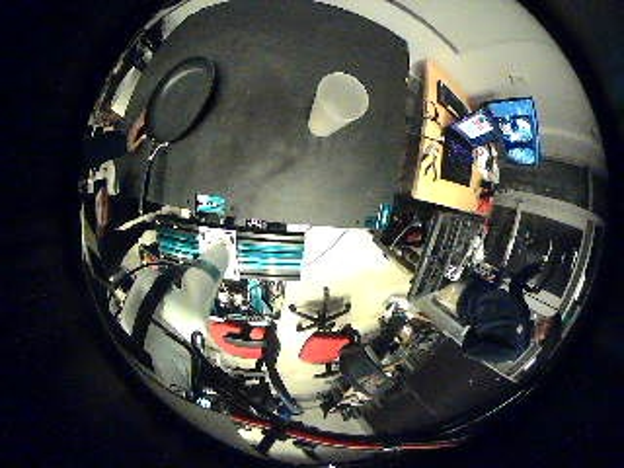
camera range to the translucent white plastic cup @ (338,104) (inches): 9.0
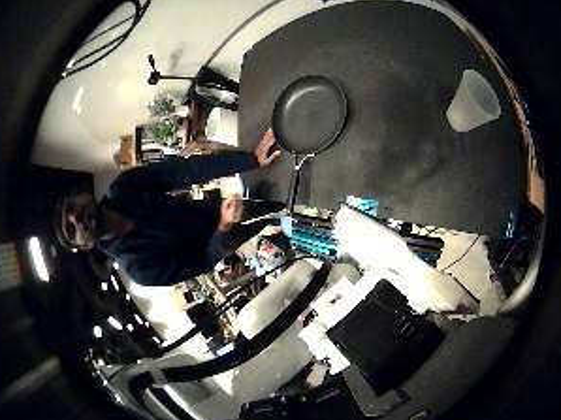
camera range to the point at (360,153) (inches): 13.3
